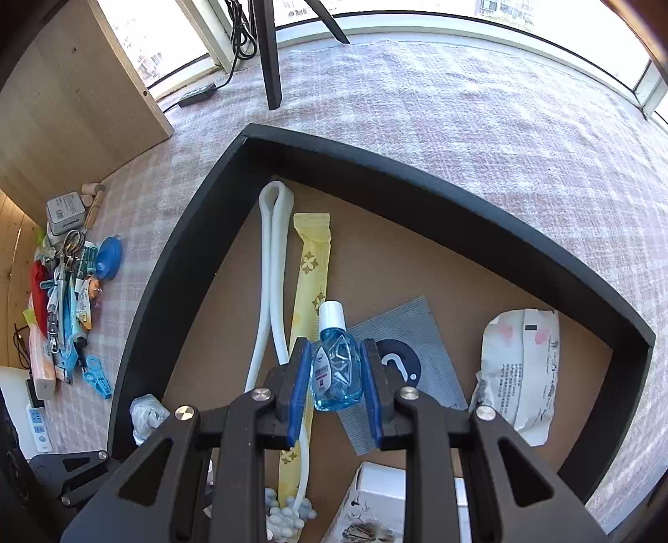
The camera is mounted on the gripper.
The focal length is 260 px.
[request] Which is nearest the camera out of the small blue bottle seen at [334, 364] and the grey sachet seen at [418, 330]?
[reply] the small blue bottle
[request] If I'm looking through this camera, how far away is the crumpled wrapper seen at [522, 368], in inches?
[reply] around 4.2 inches
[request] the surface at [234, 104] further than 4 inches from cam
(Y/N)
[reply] Y
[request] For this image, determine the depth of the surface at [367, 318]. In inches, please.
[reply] around 5.6 inches
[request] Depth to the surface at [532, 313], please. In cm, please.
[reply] around 11.2 centimeters
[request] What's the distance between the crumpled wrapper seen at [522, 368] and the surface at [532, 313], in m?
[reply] around 0.031 meters
